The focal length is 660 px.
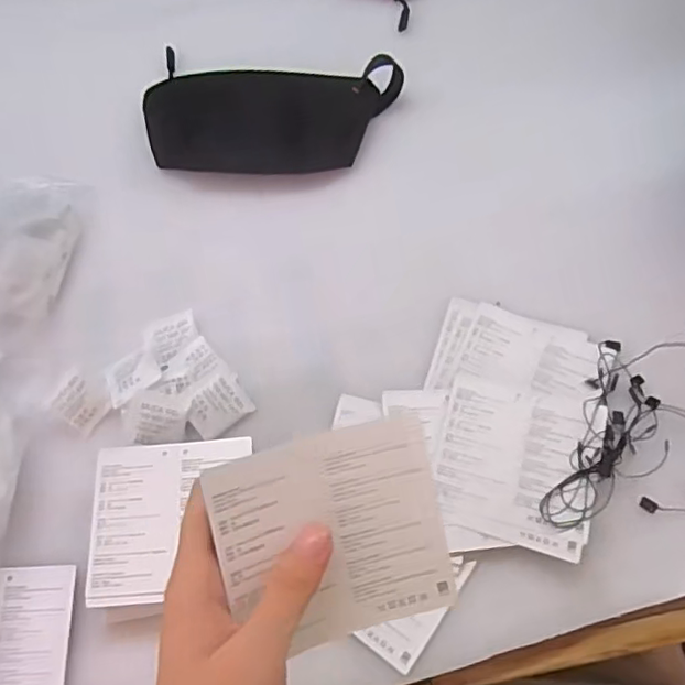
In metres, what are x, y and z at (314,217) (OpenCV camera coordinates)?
(-0.022, -0.098, 0.515)

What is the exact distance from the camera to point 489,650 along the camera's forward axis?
390 millimetres

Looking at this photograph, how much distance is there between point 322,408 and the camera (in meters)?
0.450

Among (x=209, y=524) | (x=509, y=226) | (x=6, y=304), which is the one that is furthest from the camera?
(x=509, y=226)

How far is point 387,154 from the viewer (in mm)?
539

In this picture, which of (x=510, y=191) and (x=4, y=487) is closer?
(x=4, y=487)

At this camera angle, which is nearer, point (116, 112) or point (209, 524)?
point (209, 524)

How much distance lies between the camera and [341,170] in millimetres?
531

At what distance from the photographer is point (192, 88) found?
1.705ft

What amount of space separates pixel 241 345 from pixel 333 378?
0.233 ft

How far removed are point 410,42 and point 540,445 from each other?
37.9cm

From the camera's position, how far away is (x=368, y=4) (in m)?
0.607

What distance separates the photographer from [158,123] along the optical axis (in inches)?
20.99

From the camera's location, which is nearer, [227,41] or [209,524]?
[209,524]

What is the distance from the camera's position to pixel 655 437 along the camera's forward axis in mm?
434

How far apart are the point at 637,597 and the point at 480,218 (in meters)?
0.288

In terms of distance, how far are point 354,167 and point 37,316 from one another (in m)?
0.266

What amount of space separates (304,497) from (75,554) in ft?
0.747

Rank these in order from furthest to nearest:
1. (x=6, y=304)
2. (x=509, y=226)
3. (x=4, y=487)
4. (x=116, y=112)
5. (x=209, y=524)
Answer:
(x=116, y=112) → (x=509, y=226) → (x=6, y=304) → (x=4, y=487) → (x=209, y=524)

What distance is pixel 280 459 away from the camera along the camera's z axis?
0.280 metres

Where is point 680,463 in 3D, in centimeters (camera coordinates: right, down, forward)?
(21.9, 7.8, 42.8)

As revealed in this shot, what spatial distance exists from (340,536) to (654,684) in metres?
0.299

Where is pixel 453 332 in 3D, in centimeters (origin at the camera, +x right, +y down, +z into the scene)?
(8.0, -0.8, 47.3)
